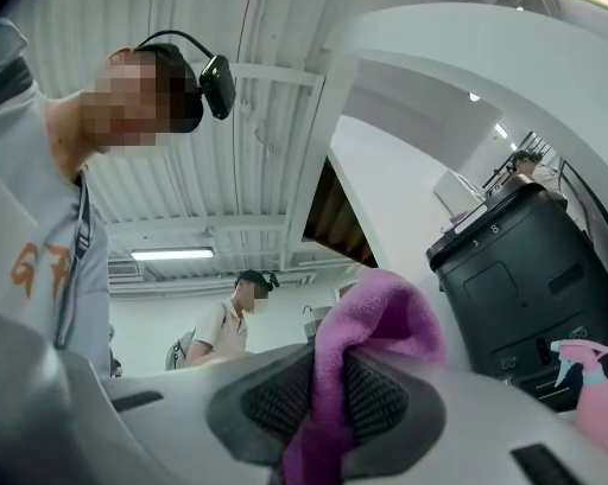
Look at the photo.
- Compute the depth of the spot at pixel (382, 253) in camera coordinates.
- Roughly 0.874 m from the viewpoint.
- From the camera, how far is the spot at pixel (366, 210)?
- The spot at pixel (366, 210) sits about 1.034 m away.
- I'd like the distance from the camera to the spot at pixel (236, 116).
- Close to 1.427 m.
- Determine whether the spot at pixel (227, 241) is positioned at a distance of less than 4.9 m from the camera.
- yes
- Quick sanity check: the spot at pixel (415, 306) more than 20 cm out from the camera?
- no
